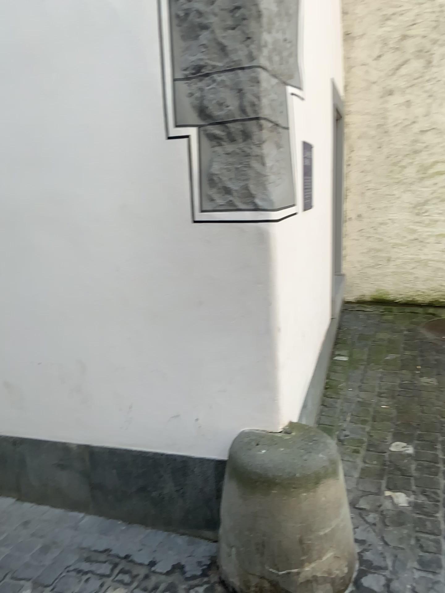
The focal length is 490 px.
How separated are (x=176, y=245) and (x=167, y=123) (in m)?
0.41

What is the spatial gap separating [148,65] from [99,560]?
1.78 m

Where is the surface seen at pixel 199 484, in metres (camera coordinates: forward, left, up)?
(1.87, 0.09, -0.72)

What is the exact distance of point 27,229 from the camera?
2.00 meters

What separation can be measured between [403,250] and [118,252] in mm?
3286

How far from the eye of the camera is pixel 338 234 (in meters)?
4.08

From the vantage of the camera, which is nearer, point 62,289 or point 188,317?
point 188,317

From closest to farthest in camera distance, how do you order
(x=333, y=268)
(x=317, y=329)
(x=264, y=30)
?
(x=264, y=30), (x=317, y=329), (x=333, y=268)

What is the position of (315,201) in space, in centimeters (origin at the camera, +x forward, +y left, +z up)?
(230, -43, 43)

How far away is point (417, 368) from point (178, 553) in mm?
2049

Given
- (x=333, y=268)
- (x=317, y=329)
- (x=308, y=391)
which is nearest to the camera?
(x=317, y=329)

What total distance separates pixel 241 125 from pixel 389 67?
3297mm

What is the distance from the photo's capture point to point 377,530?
72.2 inches

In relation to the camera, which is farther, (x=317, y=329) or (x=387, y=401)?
(x=387, y=401)

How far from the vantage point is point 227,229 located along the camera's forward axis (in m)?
1.64

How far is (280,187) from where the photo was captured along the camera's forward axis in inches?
68.3

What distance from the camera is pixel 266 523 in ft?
4.96

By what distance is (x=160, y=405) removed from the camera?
6.20ft

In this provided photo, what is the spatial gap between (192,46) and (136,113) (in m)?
0.28

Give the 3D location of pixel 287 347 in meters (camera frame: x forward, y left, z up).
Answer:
(1.78, -0.23, -0.19)

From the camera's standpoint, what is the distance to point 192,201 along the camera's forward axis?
5.46 ft

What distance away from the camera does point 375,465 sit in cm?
221

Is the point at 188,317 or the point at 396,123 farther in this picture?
the point at 396,123
